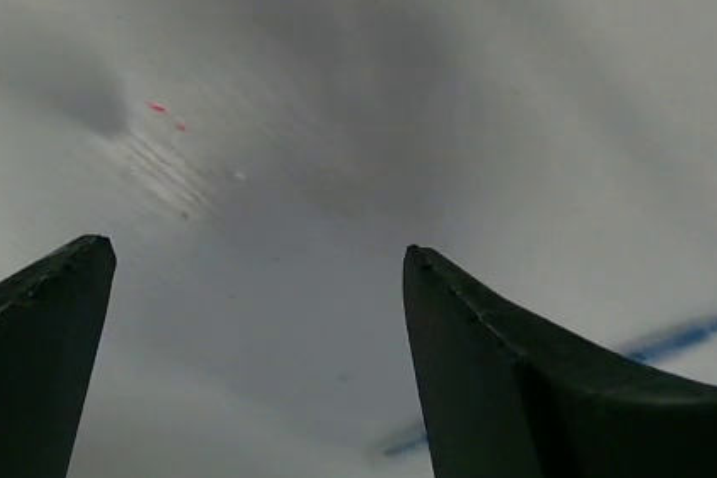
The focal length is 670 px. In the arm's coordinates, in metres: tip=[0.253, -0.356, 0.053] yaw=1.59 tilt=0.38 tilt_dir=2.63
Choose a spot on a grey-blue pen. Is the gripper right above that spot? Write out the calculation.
Grey-blue pen: pixel (665, 344)
Spot straight below the gripper: (229, 167)
Offset right in the picture ≈ 0.160 m
Offset up in the picture ≈ -0.090 m
Picture right, in the arm's axes = (cos(yaw), sin(yaw)) = (cos(1.59), sin(1.59)) = (-0.019, 1.000)
Picture up, in the arm's axes = (-sin(yaw), cos(yaw)) = (-1.000, -0.019)
Move = offset right · picture right + offset up · picture up = 0.160 · (-0.019, 1.000) + (-0.090) · (-1.000, -0.019) = (0.087, 0.162) m
New position = tip + move = (0.253, -0.356) + (0.087, 0.162) = (0.340, -0.194) m
Distance to move = √(0.087² + 0.162²) = 0.184 m
Lined up (within 0.02 m)? 0.184 ≥ 0.02, so no
